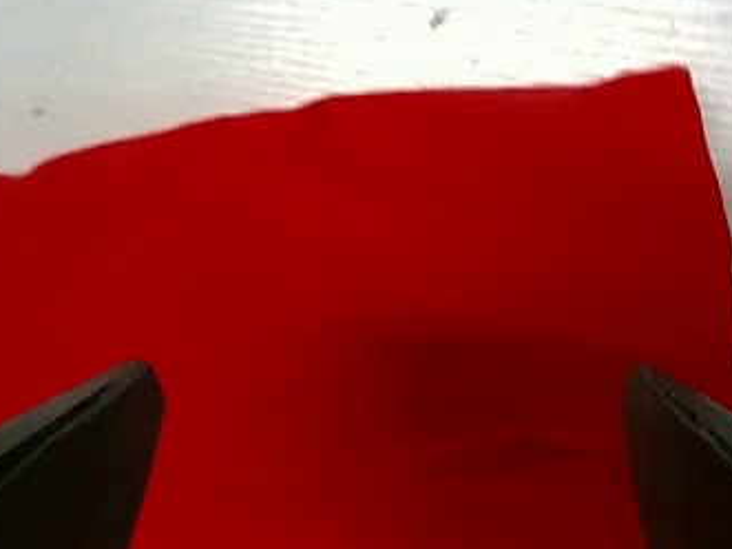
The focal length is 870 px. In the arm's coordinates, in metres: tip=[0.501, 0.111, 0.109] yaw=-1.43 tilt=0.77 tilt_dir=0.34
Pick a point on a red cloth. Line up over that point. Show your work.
Red cloth: at (394, 299)
Spot straight below the gripper: (468, 300)
Gap right in the image ~ -0.021 m
Gap up in the image ~ -0.001 m
Image right, in the arm's axes = (cos(yaw), sin(yaw)) = (cos(-1.43), sin(-1.43)) = (0.140, -0.990)
Image up, in the arm's axes = (-sin(yaw), cos(yaw)) = (0.990, 0.140)
Move = gap right * image right + gap up * image up = -0.021 * (0.140, -0.990) + (-0.001) * (0.990, 0.140) = (-0.004, 0.021) m
Target = tip + move = (0.501, 0.111) + (-0.004, 0.021) = (0.497, 0.132) m
Distance to move = sqrt((-0.004)**2 + 0.021**2) = 0.021 m
Lined up to begin with (within 0.02 m)? 0.021 >= 0.02, so no
